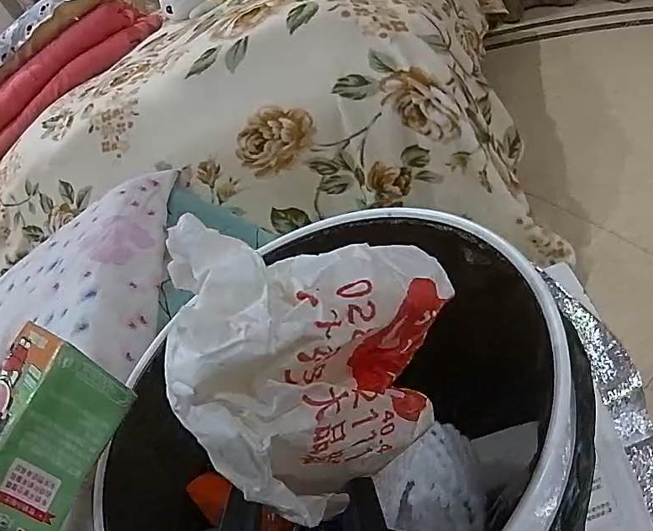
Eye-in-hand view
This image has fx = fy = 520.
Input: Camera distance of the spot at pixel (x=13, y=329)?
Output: 12.9in.
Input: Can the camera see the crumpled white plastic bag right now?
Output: Yes.
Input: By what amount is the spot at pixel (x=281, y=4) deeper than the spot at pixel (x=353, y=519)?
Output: 28.2in.
